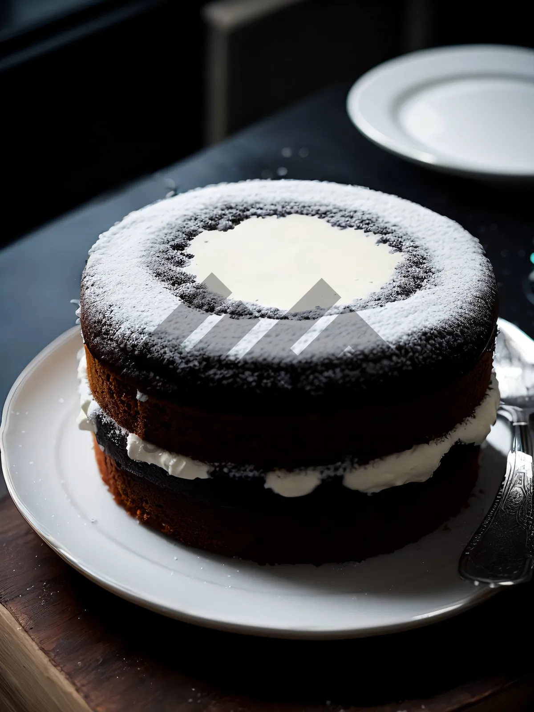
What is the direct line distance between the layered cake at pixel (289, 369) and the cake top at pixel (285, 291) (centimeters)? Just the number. 6.9
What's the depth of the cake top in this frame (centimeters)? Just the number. 60.9
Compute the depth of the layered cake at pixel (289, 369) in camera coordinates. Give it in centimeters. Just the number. 55.1
